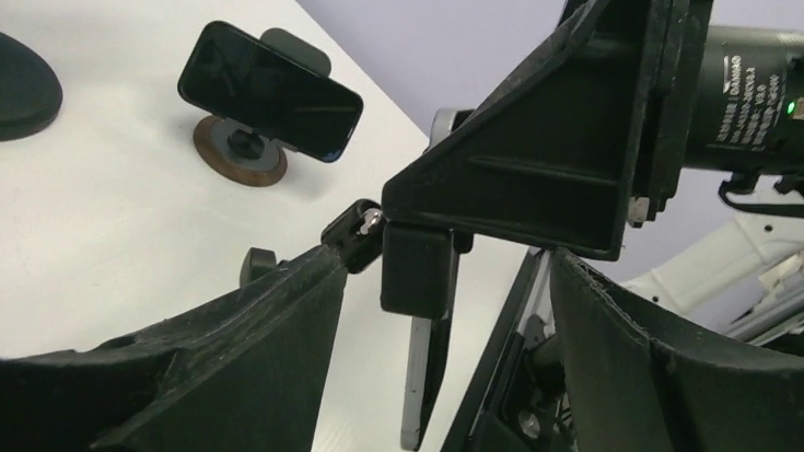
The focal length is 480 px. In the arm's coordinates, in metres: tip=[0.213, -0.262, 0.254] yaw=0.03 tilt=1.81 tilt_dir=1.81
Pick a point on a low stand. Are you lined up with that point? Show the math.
Low stand: at (25, 92)
Where the gripper would land if lowered vertically: below the picture
Error right in the picture ≈ -0.227 m
Error up in the picture ≈ 0.212 m
Picture right, in the arm's axes = (cos(yaw), sin(yaw)) = (cos(0.03), sin(0.03)) = (1.000, 0.030)
Picture up, in the arm's axes = (-sin(yaw), cos(yaw)) = (-0.030, 1.000)
Move = error right × picture right + error up × picture up = -0.227 × (1.000, 0.030) + 0.212 × (-0.030, 1.000) = (-0.233, 0.205) m
Target = tip + move = (0.213, -0.262) + (-0.233, 0.205) = (-0.020, -0.057) m
Length of the move = √((-0.233)² + 0.205²) = 0.310 m
Lined up (within 0.02 m)? 0.310 ≥ 0.02, so no
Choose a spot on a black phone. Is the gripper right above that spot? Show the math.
Black phone: at (245, 83)
Where the gripper would land if lowered vertically: below the picture
Error right in the picture ≈ -0.115 m
Error up in the picture ≈ 0.280 m
Picture right, in the arm's axes = (cos(yaw), sin(yaw)) = (cos(0.03), sin(0.03)) = (1.000, 0.030)
Picture up, in the arm's axes = (-sin(yaw), cos(yaw)) = (-0.030, 1.000)
Move = error right × picture right + error up × picture up = -0.115 × (1.000, 0.030) + 0.280 × (-0.030, 1.000) = (-0.123, 0.277) m
Target = tip + move = (0.213, -0.262) + (-0.123, 0.277) = (0.090, 0.015) m
Length of the move = √((-0.123)² + 0.277²) = 0.303 m
Lined up (within 0.02 m)? 0.303 ≥ 0.02, so no
